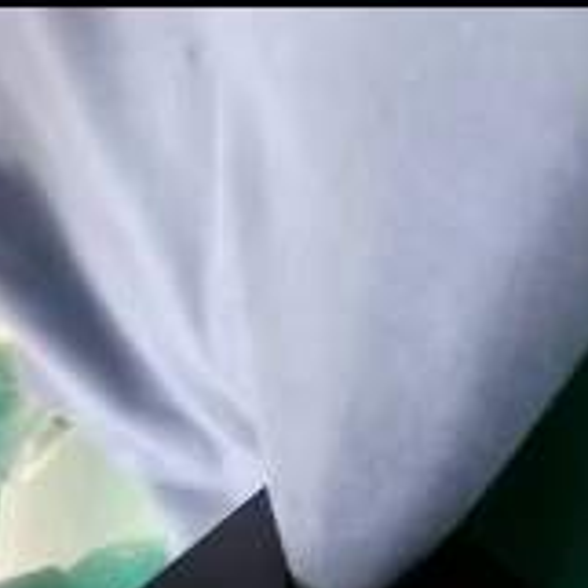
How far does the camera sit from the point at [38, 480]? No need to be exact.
Roughly 0.43 meters.
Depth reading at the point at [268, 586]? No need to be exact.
Roughly 0.11 meters.
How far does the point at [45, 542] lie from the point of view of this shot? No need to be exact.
Roughly 0.43 meters.
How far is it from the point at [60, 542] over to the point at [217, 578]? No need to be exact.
Roughly 0.33 meters.
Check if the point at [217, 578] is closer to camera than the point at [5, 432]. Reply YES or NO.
YES.
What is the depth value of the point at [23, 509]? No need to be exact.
Roughly 0.45 meters.
